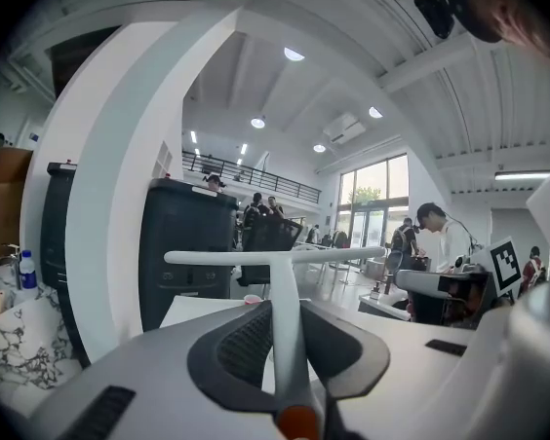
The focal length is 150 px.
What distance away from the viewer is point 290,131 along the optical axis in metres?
5.46

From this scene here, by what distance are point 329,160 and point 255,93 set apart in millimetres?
3978

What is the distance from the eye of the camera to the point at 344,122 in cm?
425.0

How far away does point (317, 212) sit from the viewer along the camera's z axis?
6.64m

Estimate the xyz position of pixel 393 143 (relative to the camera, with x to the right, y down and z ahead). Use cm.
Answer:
(391.6, -264.1, 380.1)

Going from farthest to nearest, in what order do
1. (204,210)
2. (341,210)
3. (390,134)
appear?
(341,210)
(390,134)
(204,210)

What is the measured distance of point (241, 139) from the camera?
565.1 cm

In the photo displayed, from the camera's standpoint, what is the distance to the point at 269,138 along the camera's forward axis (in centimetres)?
580.2

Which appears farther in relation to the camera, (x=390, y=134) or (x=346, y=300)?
(x=390, y=134)

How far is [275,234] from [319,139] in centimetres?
576.8

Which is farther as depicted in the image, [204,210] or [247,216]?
[247,216]

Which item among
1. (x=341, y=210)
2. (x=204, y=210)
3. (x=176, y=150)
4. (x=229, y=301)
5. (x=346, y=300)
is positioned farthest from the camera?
(x=341, y=210)

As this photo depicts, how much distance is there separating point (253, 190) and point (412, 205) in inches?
219.29

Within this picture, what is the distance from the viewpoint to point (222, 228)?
842mm

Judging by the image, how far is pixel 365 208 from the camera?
4.96 m

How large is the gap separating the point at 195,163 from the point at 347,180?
6314mm

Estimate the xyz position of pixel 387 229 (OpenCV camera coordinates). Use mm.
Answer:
(3668, 267, 4054)

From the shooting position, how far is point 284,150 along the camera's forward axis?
6.19m

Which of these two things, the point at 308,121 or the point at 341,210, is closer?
the point at 308,121

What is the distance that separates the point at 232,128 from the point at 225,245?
6.03 metres

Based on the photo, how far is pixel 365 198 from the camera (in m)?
5.04

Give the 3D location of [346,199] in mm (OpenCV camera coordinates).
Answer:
(3028, -918, 5821)

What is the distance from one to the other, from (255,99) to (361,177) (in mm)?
4988
